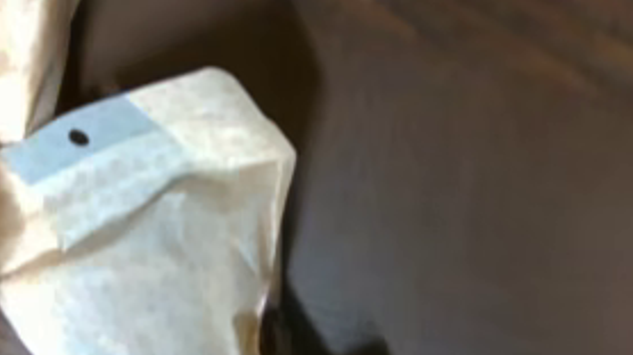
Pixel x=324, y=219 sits 12in from the camera.
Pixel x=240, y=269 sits 10in from the camera.
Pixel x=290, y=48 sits 12in from the camera.
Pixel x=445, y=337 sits 12in from the camera.
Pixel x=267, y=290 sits 10in from the camera.
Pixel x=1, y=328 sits 12in from the camera.
